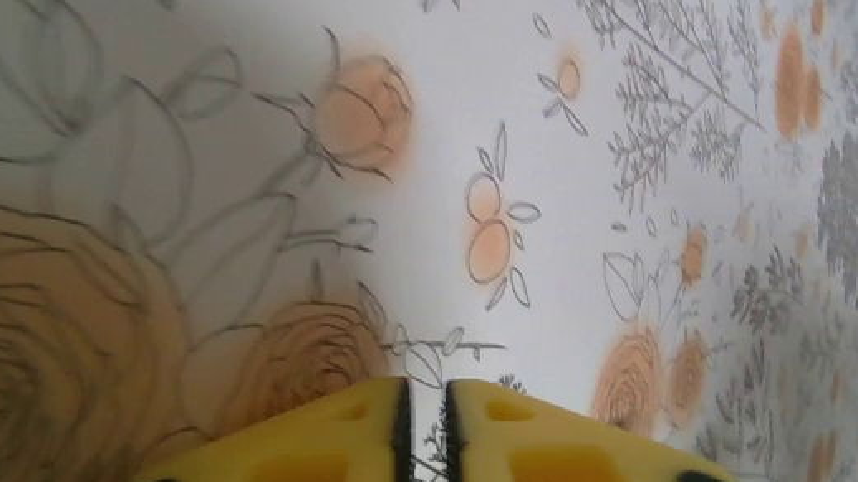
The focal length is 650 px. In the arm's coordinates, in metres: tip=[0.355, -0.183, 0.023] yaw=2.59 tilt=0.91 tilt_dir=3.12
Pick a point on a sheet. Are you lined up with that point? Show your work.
Sheet: pixel (294, 88)
Where the gripper would land, going straight down: (382, 392)
Error right in the image ≈ -0.017 m
Error up in the image ≈ 0.046 m
Image right, in the arm's axes = (cos(yaw), sin(yaw)) = (cos(2.59), sin(2.59)) = (-0.852, 0.524)
Image up, in the arm's axes = (-sin(yaw), cos(yaw)) = (-0.524, -0.852)
Move = error right × image right + error up × image up = -0.017 × (-0.852, 0.524) + 0.046 × (-0.524, -0.852) = (-0.010, -0.048) m
Target = tip + move = (0.355, -0.183) + (-0.010, -0.048) = (0.345, -0.231) m
Distance to move = √((-0.010)² + (-0.048)²) = 0.049 m
Lined up (within 0.02 m)? 0.049 ≥ 0.02, so no
